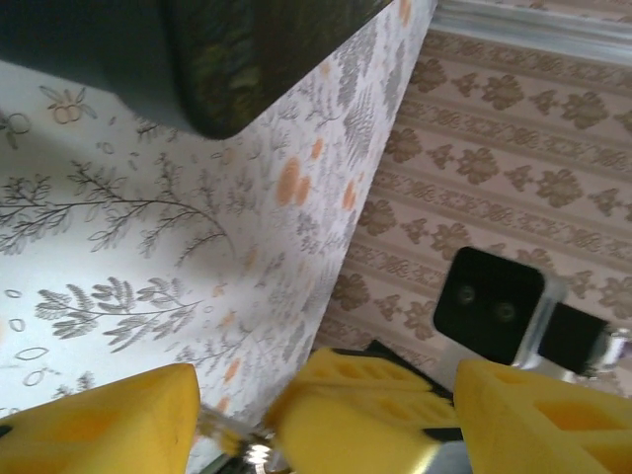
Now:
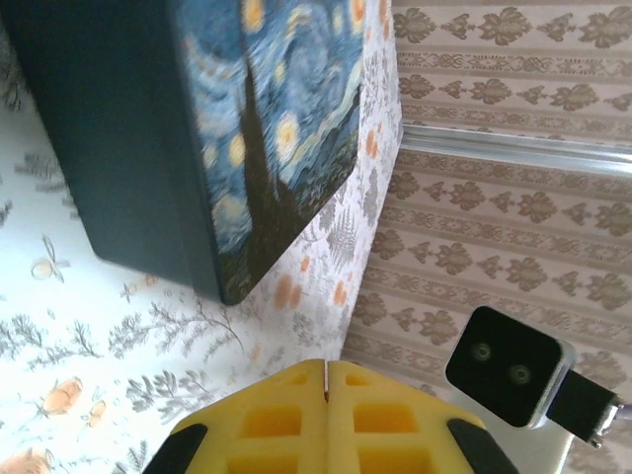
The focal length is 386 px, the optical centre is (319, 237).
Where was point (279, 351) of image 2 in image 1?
[280, 256]
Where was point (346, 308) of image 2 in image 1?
[353, 214]
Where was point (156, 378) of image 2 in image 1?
[96, 288]
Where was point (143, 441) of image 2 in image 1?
[82, 376]
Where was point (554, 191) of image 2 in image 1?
[609, 91]
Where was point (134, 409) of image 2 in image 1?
[58, 333]
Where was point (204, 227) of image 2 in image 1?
out of view
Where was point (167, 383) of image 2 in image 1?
[117, 295]
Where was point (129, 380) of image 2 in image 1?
[41, 291]
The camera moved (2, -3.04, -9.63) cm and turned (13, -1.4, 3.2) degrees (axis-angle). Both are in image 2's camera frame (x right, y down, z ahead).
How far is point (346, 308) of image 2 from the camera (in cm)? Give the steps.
Same point in image 1: (353, 214)
Lens distortion: small
Without the rotation = (353, 214) rotated by (-13, 1.4, -3.2) degrees = (364, 300)
Disparity in x = 364 - 346 = 18 px
Pixels from centre = 364 - 319 = 45 px
Depth = (focal length * move right - pixels from centre * move ahead) / disparity = (386 * 2 - 45 * (-9.63)) / 18 = (772 - (-433.35)) / 18 = 1205.35 / 18 = 67.0 cm
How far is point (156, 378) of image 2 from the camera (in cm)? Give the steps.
Same point in image 1: (96, 288)
Lens distortion: small
Without the rotation = (96, 288) rotated by (-13, 1.4, -3.2) degrees = (101, 393)
Disparity in x = 101 - 156 = -55 px
Pixels from centre = 101 - 319 = -218 px
Depth = (focal length * move right - pixels from centre * move ahead) / disparity = (386 * 2 - (-218) * (-9.63)) / (-55) = (772 - 2099.34) / (-55) = -1327.34 / (-55) = 24.1 cm
